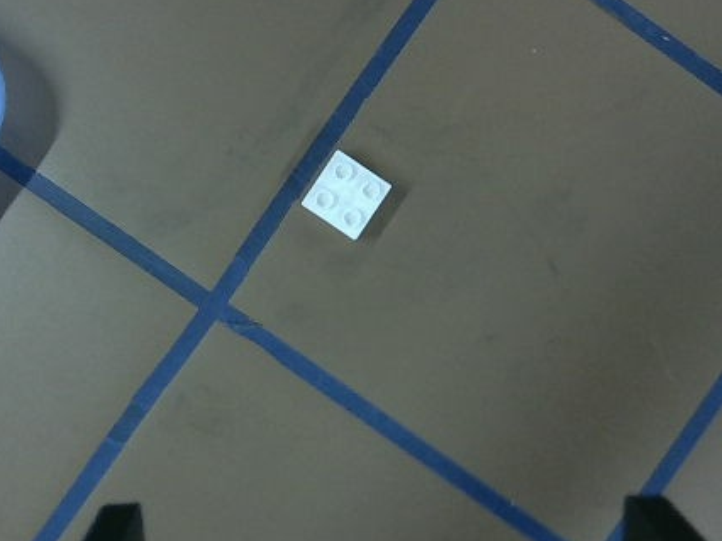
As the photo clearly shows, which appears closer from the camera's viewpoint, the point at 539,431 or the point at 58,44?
the point at 58,44

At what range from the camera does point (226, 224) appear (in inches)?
15.26

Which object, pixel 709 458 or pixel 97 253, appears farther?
pixel 709 458

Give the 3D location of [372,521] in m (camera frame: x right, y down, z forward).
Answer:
(0.005, 0.126, 0.404)

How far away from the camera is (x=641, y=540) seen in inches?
5.56

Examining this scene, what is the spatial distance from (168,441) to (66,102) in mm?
175

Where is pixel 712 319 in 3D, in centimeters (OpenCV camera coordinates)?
(17.7, 2.4, 40.8)

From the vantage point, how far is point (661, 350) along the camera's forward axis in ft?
1.34

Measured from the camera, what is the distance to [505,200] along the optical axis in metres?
0.40

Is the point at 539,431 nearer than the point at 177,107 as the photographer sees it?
No

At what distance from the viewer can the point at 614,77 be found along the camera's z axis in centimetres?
39.5

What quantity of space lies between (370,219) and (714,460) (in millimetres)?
213

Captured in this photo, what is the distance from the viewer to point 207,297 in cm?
39.0

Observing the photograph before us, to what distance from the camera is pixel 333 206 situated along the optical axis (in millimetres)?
370

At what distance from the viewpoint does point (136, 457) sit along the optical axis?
0.39m

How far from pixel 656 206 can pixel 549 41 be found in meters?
0.10

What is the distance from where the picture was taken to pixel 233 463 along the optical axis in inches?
15.61

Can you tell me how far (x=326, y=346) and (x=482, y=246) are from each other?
0.304 ft

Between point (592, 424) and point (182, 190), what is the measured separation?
0.24m

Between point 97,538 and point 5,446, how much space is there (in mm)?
292

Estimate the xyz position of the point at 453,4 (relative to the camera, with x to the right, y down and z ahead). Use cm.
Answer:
(4.6, -13.2, 38.7)
